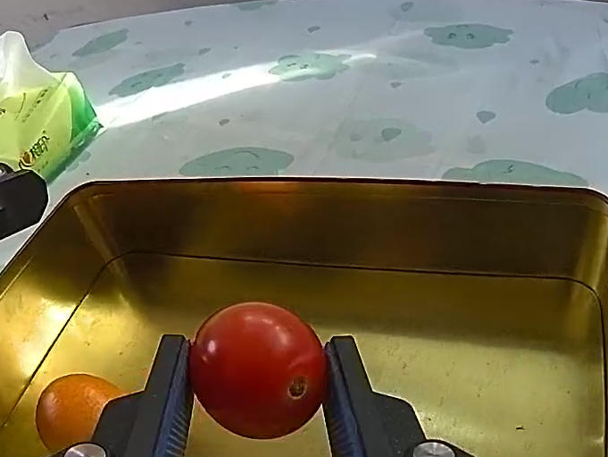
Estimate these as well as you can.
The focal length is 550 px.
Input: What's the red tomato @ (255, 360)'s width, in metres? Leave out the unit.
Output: 0.027
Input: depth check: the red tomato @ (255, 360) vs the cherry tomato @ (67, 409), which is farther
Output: cherry tomato
